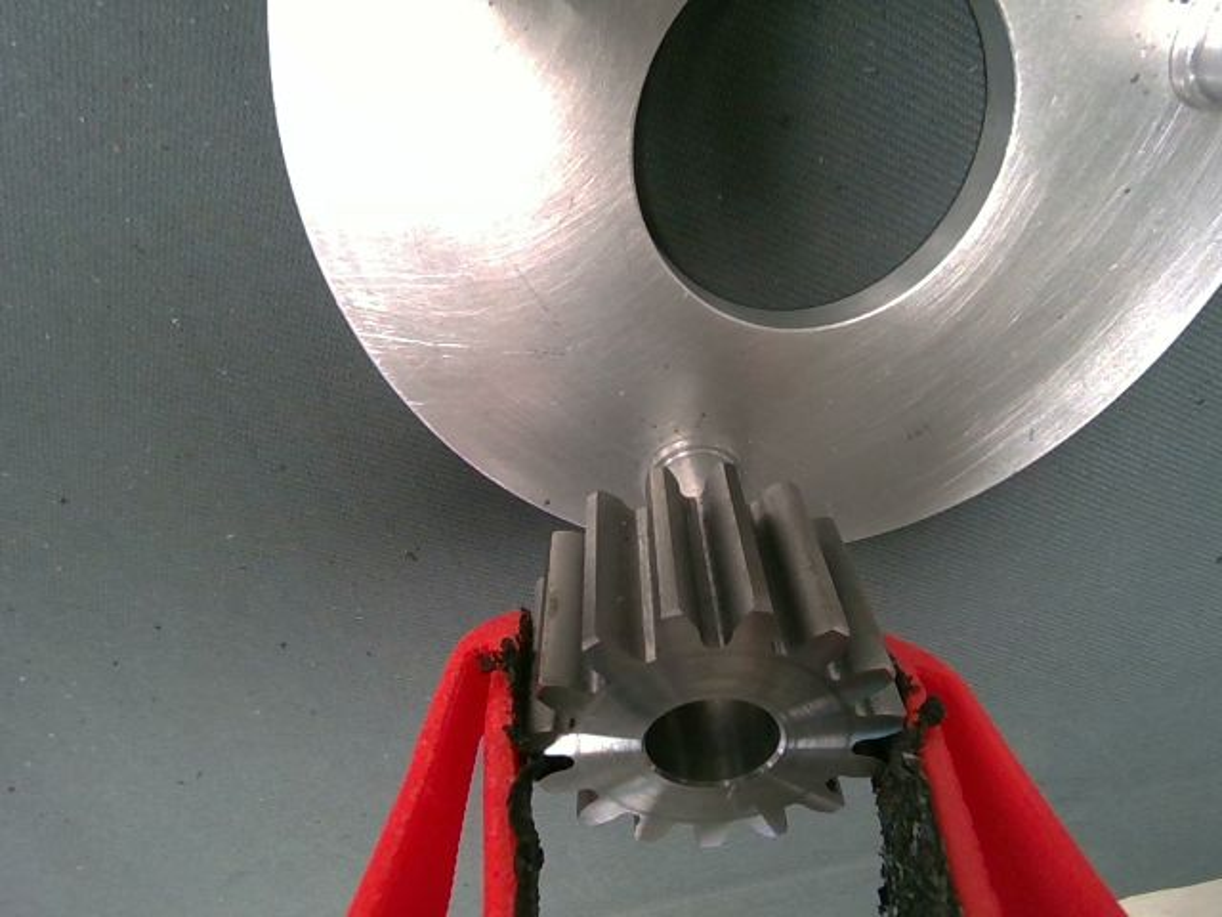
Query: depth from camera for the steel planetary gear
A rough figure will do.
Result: About 3in
